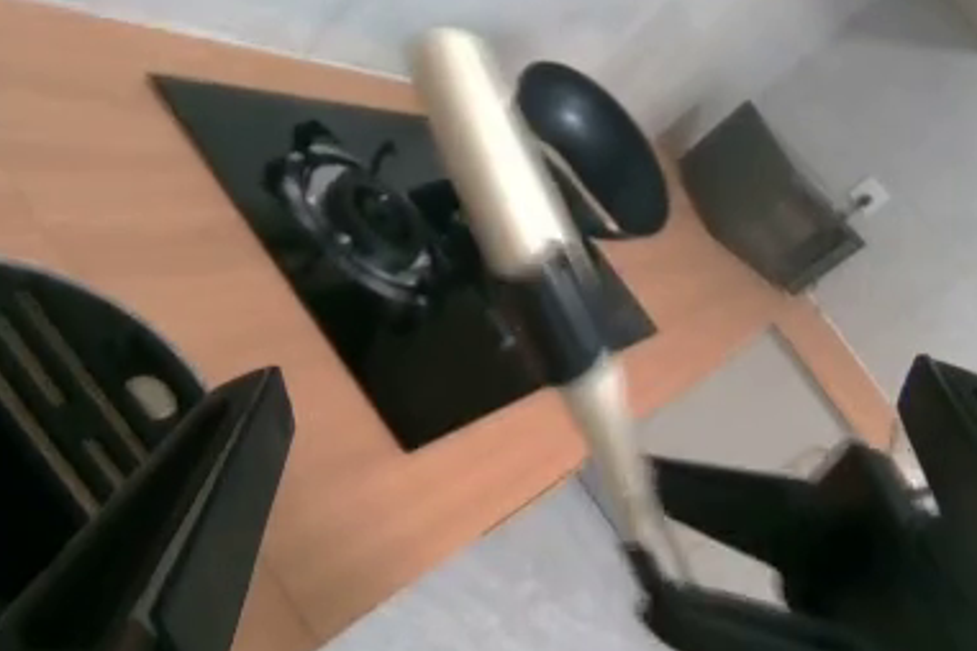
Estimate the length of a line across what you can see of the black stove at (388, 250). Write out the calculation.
True span ≈ 40.1 cm
Opposite edges: (283, 95), (496, 409)
Span in pixels = √((496 − 283)² + (409 − 95)²) = 379 px
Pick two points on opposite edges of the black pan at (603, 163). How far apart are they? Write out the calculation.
True span ≈ 26.0 cm
Opposite edges: (553, 63), (640, 237)
Span in pixels = √((640 − 553)² + (237 − 63)²) = 195 px
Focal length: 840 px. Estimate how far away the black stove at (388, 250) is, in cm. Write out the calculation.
Distance = focal length × true span / span in pixels = 840 × 40.1 / 379 = 88.9 cm
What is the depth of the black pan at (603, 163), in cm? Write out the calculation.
Distance = focal length × true span / span in pixels = 840 × 26.0 / 195 = 112.0 cm
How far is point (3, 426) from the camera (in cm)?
25.7
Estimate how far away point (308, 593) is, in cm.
56.4
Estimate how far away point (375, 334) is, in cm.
79.1
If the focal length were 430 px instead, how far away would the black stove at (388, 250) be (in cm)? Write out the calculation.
Distance = focal length × true span / span in pixels = 430 × 40.1 / 379 = 45.5 cm
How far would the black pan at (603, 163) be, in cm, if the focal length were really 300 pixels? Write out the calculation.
Distance = focal length × true span / span in pixels = 300 × 26.0 / 195 = 40.0 cm
